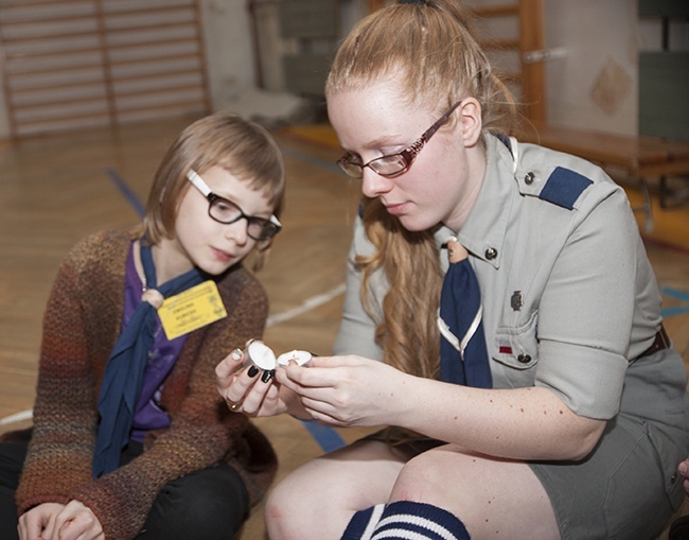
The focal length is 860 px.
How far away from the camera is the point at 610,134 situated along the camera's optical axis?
419cm

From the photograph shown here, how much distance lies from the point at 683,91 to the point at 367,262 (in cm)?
279

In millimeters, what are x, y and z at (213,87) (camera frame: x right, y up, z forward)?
(-1475, 2054, 9727)

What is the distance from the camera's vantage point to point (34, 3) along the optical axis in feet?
29.0

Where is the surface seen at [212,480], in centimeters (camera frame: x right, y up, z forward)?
(-24, -38, 155)

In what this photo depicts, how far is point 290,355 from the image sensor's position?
4.04 ft

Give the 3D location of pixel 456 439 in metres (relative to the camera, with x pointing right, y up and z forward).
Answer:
(0.15, -0.23, 1.20)

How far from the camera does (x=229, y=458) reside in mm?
1655

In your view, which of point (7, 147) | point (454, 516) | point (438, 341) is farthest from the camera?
point (7, 147)

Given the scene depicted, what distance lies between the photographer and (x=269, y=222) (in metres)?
1.67

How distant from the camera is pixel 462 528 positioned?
3.78 ft

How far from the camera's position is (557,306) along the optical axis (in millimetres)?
1235

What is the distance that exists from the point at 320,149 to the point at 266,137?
16.1ft

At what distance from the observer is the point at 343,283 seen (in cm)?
321

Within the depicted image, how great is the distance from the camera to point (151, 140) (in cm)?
770

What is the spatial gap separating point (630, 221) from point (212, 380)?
798 millimetres

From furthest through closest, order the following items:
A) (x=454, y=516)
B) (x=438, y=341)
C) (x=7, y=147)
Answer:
1. (x=7, y=147)
2. (x=438, y=341)
3. (x=454, y=516)

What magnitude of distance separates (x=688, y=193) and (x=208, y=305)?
10.1 ft

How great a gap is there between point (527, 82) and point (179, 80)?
5.73 metres

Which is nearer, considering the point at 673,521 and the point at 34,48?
the point at 673,521

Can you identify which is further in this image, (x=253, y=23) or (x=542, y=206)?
(x=253, y=23)

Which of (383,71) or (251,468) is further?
(251,468)

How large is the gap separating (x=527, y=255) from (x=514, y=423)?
0.27 metres
